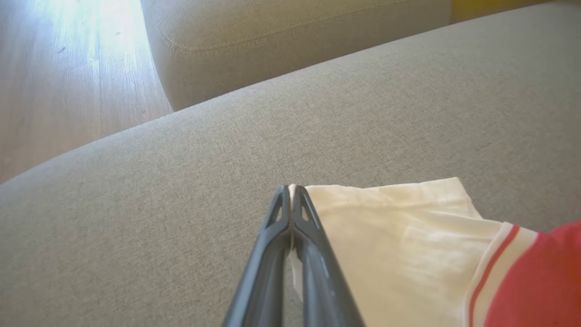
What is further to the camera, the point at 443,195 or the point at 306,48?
the point at 306,48

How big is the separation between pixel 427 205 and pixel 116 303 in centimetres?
21.1

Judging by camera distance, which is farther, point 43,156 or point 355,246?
point 43,156

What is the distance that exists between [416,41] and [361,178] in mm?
190

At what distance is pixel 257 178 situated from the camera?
0.541ft

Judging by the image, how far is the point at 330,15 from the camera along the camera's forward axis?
350mm

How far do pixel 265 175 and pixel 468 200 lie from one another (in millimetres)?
142

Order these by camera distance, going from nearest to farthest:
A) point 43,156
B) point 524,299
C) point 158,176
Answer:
point 524,299
point 158,176
point 43,156

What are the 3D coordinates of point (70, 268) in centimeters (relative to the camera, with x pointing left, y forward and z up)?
(15.0, 14.3, -6.5)

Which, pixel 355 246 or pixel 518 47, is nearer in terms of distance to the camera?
pixel 355 246

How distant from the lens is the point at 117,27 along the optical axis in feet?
2.867

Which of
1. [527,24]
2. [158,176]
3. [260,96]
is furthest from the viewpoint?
[527,24]

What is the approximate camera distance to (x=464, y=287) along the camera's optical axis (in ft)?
0.421

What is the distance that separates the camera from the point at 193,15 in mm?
315

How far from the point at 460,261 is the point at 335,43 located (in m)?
0.362

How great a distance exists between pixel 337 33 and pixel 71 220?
1.360ft

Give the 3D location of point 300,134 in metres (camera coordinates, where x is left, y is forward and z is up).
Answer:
(-0.008, 0.182, 0.031)

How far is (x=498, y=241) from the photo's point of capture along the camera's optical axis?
134 mm

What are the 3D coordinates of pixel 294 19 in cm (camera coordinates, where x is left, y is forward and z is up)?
(-0.6, 33.6, 23.6)

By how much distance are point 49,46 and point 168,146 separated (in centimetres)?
121.1

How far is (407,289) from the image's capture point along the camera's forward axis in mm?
132

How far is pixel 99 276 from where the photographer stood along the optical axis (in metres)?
0.139

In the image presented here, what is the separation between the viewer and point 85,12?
0.937 meters
